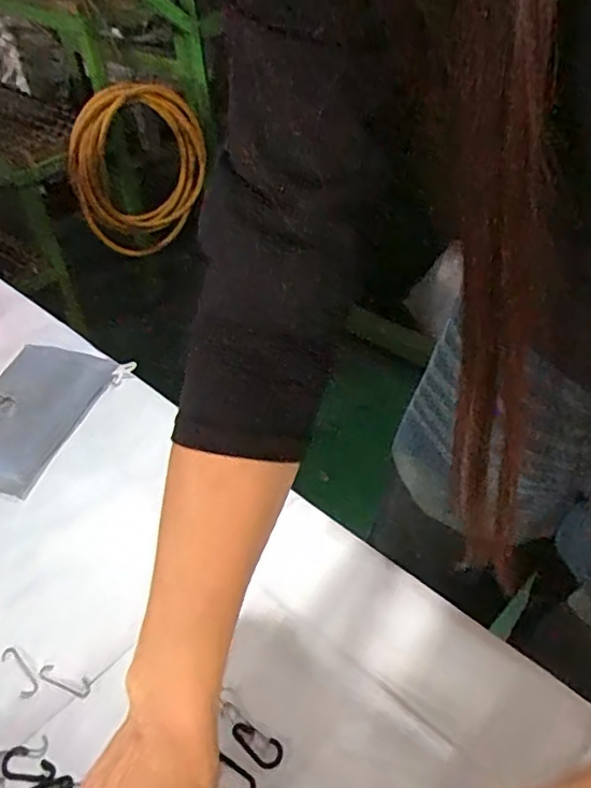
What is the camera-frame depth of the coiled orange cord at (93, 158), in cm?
154.2
